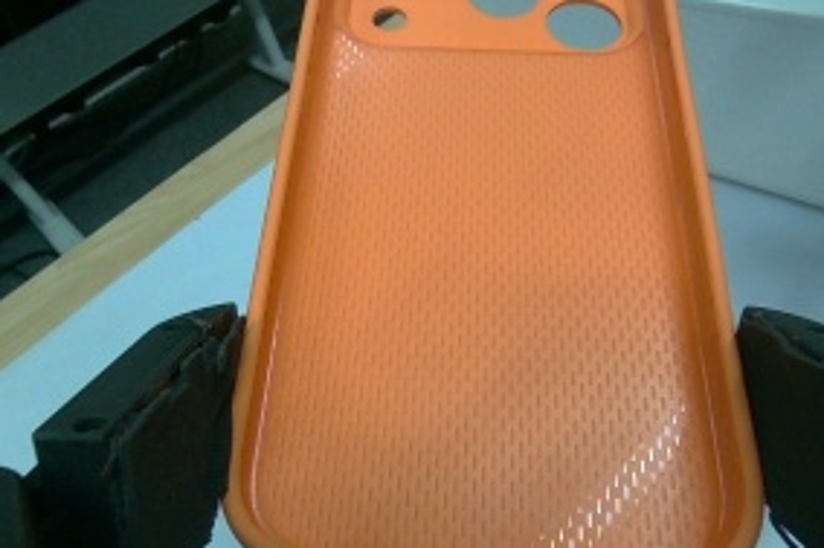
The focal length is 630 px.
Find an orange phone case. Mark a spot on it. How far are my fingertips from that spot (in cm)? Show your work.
Where the fingertips would meet: at (484, 359), depth ≈ 11.2 cm
Orange phone case: at (491, 427), depth ≈ 8.8 cm
Forward = object depth - fingertip depth = 8.8 - 11.2 = -2.4 cm
Right of the fingertips ≈ -0.1 cm
Down from the fingertips ≈ 0.8 cm
Distance = √(forward² + right² + down²) = √((-2.4)² + (-0.1)² + 0.8²) = 2.5 cm
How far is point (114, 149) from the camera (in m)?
1.755
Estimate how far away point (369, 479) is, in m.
0.086
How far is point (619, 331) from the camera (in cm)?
9.3
